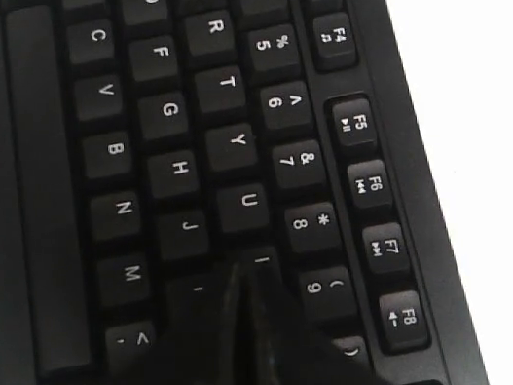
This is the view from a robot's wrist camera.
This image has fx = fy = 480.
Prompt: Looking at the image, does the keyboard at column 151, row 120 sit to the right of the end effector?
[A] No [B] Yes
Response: [A]

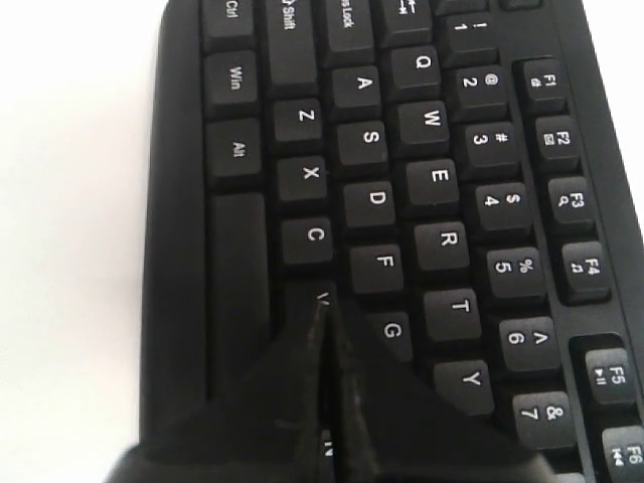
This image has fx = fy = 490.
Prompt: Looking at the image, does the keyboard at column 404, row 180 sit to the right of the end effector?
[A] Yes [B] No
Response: [A]

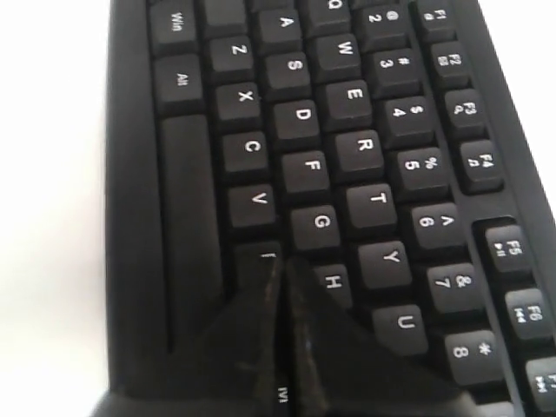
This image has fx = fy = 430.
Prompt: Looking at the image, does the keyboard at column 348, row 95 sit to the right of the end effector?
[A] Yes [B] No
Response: [A]

